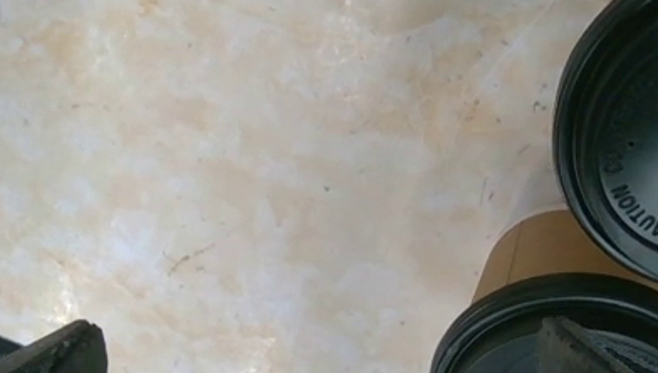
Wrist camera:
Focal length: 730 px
Identify the one closer to the camera: the spot at (x=457, y=157) or the spot at (x=245, y=370).
spot at (x=457, y=157)

depth of the spot at (x=339, y=333) relative to the spot at (x=527, y=157), how much more
[millimeters]
55

Which sits in front relative to the camera, the spot at (x=462, y=111) or the spot at (x=125, y=363)?
spot at (x=462, y=111)

